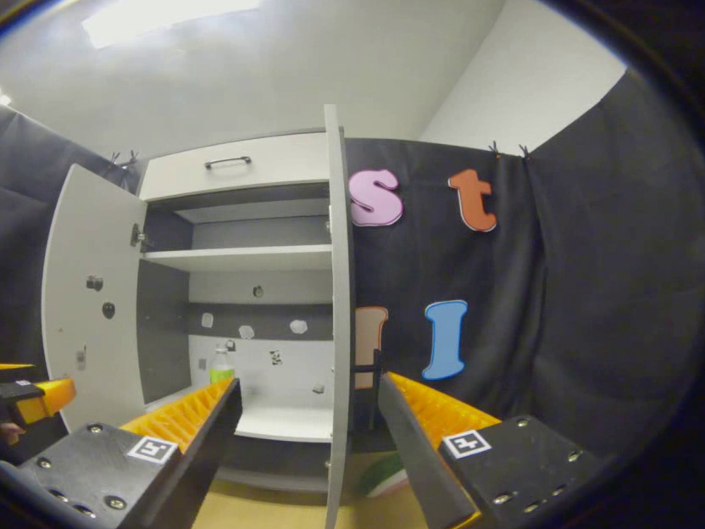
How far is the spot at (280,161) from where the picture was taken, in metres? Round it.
It's 0.56 m away.

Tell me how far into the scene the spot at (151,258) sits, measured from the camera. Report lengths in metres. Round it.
Roughly 0.52 m.

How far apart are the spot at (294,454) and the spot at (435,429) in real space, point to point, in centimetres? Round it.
I get 70 cm.

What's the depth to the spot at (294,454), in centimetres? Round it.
The depth is 55 cm.

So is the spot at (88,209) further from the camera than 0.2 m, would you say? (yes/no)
Yes.

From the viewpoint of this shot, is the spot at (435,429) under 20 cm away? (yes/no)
Yes.

